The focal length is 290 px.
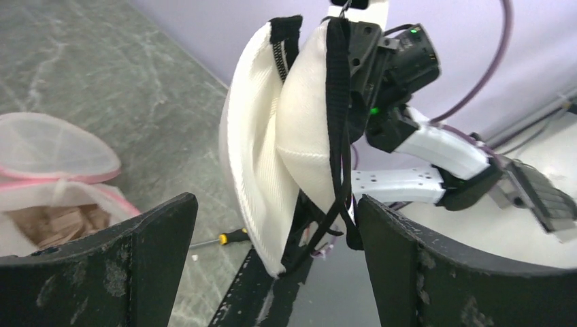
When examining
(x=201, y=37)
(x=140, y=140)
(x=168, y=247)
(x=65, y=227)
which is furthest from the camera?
(x=201, y=37)

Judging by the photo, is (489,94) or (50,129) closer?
(50,129)

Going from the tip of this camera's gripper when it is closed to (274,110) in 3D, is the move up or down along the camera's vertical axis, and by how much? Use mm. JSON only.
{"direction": "up", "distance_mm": 48}

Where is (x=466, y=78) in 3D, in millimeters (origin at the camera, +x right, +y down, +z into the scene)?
(392, -190, 639)

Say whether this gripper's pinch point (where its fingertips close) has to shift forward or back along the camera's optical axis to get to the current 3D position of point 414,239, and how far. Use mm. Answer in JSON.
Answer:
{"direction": "back", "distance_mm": 63}

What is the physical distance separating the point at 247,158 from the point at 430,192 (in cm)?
47.5

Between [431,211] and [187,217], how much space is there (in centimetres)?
108.3

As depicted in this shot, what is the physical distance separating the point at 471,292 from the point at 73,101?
1.983ft

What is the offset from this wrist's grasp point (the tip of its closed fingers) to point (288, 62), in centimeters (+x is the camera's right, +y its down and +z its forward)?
(0.7, -7.7, 2.0)

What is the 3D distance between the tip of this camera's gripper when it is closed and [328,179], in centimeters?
2.9

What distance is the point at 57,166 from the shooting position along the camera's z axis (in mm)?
396

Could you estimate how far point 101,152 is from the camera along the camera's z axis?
457 mm

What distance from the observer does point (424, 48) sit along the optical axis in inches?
12.63

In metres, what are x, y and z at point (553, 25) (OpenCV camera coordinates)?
(0.508, -0.267, 0.556)

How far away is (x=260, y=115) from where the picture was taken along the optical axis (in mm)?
156

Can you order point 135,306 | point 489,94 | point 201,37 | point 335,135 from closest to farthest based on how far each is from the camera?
1. point 135,306
2. point 335,135
3. point 489,94
4. point 201,37

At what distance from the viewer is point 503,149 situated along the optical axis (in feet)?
2.170

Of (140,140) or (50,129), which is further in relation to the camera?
(140,140)

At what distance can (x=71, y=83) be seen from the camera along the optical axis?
1.668 feet

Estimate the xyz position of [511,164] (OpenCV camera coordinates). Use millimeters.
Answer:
(453, -2, 588)

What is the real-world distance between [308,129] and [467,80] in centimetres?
64.8

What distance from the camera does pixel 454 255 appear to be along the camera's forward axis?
0.239 feet

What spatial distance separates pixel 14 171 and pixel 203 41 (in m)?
0.570

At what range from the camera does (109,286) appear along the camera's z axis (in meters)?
0.077

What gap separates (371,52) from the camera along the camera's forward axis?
269mm

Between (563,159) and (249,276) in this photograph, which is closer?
(249,276)

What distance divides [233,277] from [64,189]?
27.3 centimetres
